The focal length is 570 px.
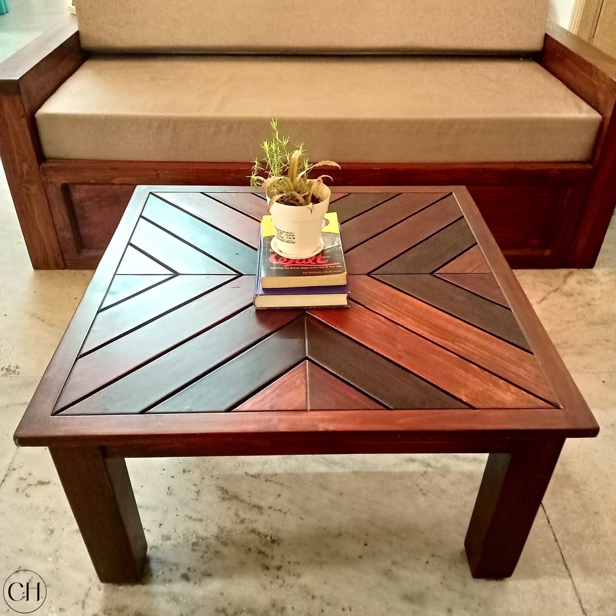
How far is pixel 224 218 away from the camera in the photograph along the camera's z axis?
131 centimetres

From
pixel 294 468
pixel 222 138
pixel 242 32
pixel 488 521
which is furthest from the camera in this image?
pixel 242 32

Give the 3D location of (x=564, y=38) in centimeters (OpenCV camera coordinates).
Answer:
(90, -95, 202)

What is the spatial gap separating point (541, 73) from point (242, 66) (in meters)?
1.05

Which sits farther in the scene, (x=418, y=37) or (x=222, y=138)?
(x=418, y=37)

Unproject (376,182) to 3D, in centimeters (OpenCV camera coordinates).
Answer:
(22, -39, 180)

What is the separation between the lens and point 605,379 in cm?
155

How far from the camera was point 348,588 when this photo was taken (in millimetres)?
1072

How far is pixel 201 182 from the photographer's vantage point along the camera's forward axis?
1.78 meters

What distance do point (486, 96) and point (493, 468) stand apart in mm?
1287

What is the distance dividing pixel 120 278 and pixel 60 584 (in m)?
0.58

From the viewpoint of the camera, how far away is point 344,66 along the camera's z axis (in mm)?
2068

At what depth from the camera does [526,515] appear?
0.99 meters

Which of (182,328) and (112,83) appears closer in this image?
(182,328)

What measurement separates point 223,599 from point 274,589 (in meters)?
0.10

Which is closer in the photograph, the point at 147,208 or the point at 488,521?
the point at 488,521

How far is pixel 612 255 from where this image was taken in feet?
6.70

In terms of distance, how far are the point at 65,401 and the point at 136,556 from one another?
38 cm

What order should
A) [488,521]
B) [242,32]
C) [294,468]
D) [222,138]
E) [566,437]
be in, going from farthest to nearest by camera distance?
1. [242,32]
2. [222,138]
3. [294,468]
4. [488,521]
5. [566,437]

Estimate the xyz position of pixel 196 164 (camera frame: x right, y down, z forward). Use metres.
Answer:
(-0.34, -0.44, 1.76)

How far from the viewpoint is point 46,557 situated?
1111 millimetres

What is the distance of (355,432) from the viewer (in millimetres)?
823

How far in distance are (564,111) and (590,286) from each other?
566 millimetres
